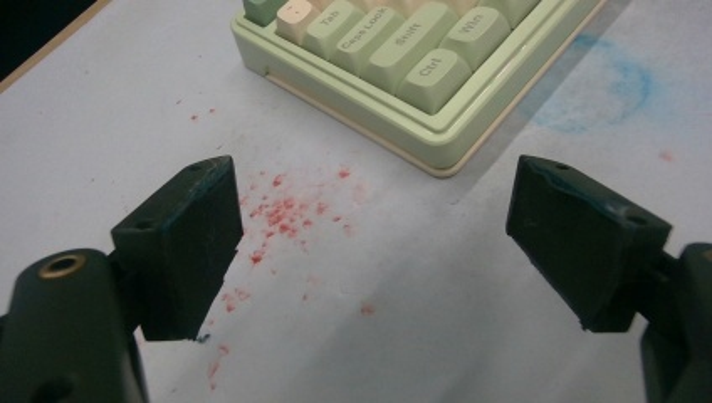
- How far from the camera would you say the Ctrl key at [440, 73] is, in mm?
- 125 millimeters
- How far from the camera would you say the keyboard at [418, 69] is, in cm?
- 13.0 centimeters
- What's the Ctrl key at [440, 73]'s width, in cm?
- 2.2 centimeters
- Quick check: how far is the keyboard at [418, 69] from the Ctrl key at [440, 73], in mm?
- 8 millimeters
